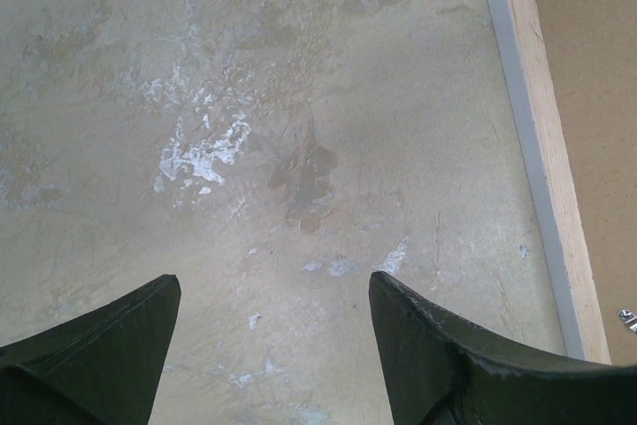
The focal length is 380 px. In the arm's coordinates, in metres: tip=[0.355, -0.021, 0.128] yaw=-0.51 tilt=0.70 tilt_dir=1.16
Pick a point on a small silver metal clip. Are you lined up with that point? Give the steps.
Small silver metal clip: pixel (628, 318)
Going straight down, the gripper lands at: (295, 231)
Error right in the picture: about 0.222 m
Error up in the picture: about -0.053 m
Picture right, in the arm's axes = (cos(yaw), sin(yaw)) = (cos(-0.51), sin(-0.51)) = (0.873, -0.488)
Picture up, in the arm's axes = (-sin(yaw), cos(yaw)) = (0.488, 0.873)
Move = error right * picture right + error up * picture up = 0.222 * (0.873, -0.488) + (-0.053) * (0.488, 0.873) = (0.168, -0.155) m
New position = tip + move = (0.355, -0.021) + (0.168, -0.155) = (0.523, -0.176) m
Distance to move = sqrt(0.168^2 + (-0.155)^2) = 0.229 m
Lined up (within 0.02 m)? 0.229 >= 0.02, so no
